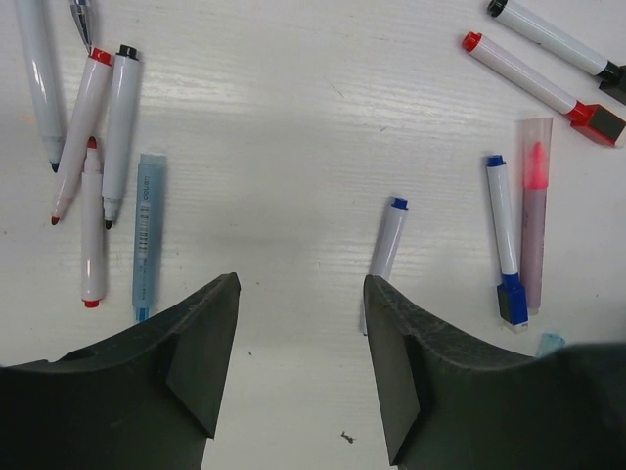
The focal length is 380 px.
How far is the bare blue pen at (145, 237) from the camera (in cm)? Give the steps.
Actual size ≈ 1.3 cm
Edge pixels: (135, 237), (161, 239)
Apparent size = sqrt((161 - 135)^2 + (239 - 237)^2) = 26 px
Depth = focal length * actual size / apparent size = 380 * 1.3 / 26 = 19.0 cm
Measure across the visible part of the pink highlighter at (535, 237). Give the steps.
Actual size ≈ 12.0 cm
Edge pixels: (534, 314), (537, 119)
Apparent size = sqrt((537 - 534)^2 + (314 - 119)^2) = 195 px
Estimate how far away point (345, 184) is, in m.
0.209
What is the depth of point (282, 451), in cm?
25.2
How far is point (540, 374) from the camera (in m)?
0.040
